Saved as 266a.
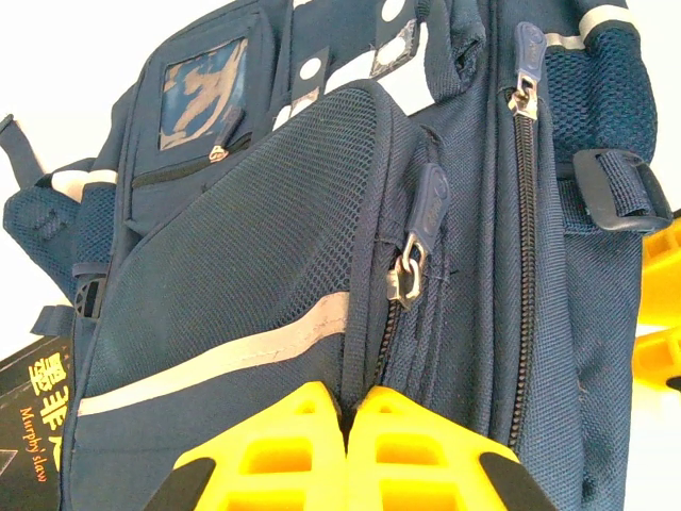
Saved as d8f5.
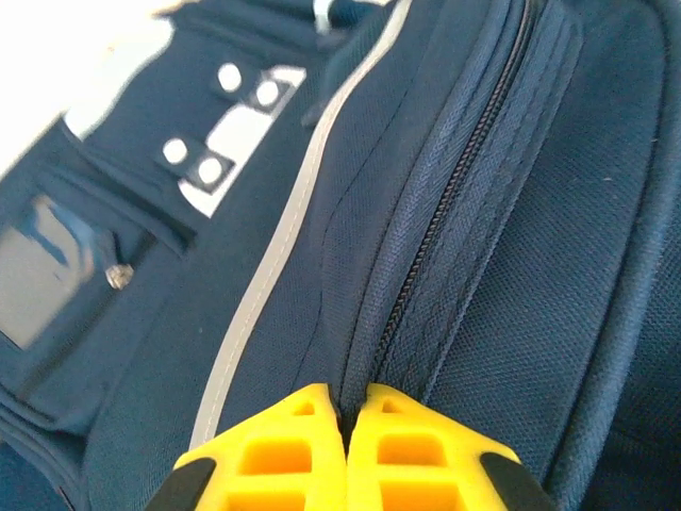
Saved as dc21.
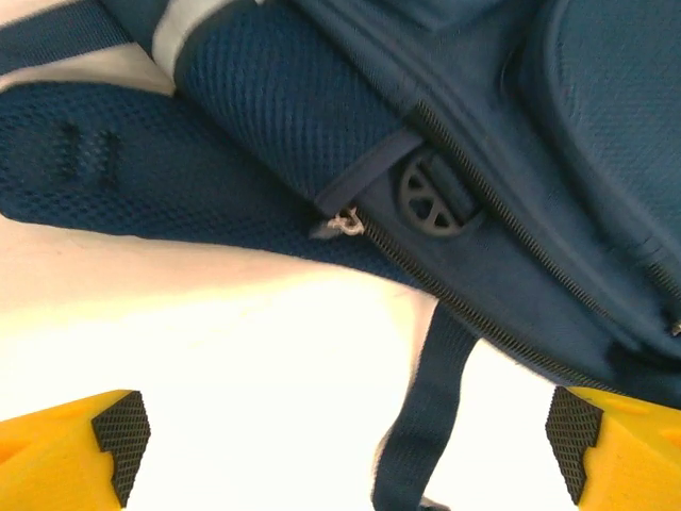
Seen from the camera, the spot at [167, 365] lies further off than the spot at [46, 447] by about 105 millimetres.
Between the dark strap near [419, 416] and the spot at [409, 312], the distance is 47 millimetres.
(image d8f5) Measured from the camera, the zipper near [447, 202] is 91 millimetres away.
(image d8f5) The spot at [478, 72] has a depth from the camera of 93 millimetres.
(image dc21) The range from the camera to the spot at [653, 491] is 64 millimetres.
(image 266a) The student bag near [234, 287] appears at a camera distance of 135 millimetres.
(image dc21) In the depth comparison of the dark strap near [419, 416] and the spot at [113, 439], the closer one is the spot at [113, 439].
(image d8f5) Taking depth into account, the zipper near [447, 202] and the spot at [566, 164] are 37 millimetres apart.
